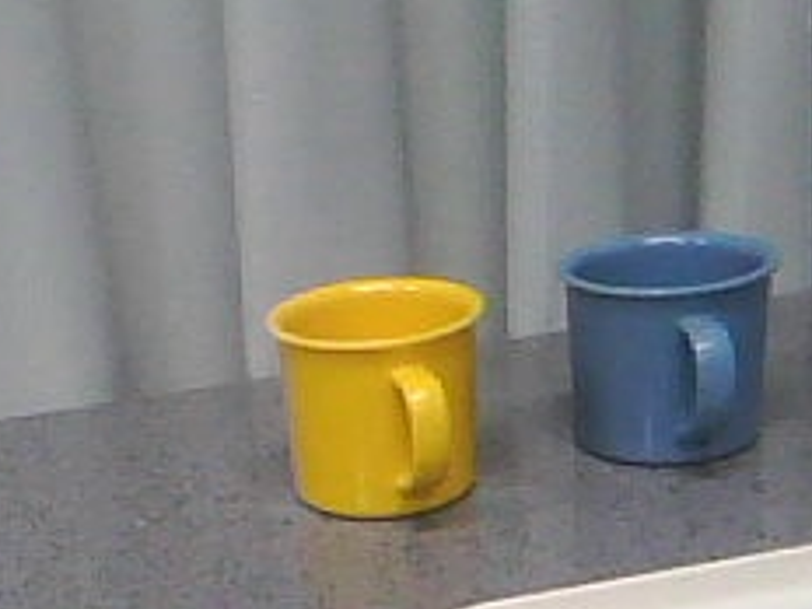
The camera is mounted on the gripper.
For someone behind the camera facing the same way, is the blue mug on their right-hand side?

Yes

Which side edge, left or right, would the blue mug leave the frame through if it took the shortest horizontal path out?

Right

